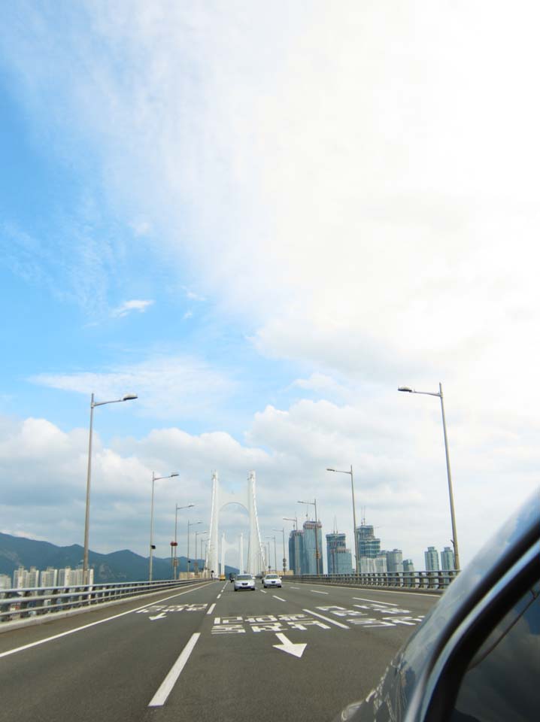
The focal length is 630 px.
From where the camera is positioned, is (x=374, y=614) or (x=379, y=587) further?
(x=379, y=587)

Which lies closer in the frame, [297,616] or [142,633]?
[142,633]

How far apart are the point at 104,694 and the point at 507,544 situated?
678cm

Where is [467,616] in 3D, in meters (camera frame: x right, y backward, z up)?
(0.44, -1.38, -0.56)

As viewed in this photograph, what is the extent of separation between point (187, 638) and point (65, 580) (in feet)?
35.1

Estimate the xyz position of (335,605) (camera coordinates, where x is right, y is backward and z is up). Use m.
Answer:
(2.05, -19.78, -7.70)

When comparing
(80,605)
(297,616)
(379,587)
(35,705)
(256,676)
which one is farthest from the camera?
(379,587)

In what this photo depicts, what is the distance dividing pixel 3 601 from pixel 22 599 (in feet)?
4.49

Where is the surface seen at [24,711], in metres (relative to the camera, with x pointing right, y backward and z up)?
(-2.39, -6.09, -3.41)

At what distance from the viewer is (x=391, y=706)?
1.60m

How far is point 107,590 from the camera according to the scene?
2650 cm

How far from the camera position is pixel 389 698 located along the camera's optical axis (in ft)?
5.45

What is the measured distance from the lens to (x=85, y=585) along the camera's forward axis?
22016 mm

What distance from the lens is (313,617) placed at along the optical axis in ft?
50.8

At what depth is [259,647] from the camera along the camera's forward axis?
10180 millimetres

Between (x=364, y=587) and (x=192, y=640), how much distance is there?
28.8 metres

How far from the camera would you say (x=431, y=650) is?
146 cm

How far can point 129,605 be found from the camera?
2669 cm

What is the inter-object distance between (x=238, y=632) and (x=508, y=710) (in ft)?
41.0

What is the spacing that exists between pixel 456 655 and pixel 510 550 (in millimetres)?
281

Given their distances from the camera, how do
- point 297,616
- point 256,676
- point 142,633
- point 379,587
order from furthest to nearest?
point 379,587 → point 297,616 → point 142,633 → point 256,676

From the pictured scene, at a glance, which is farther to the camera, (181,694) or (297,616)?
(297,616)

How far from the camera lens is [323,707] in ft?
18.9
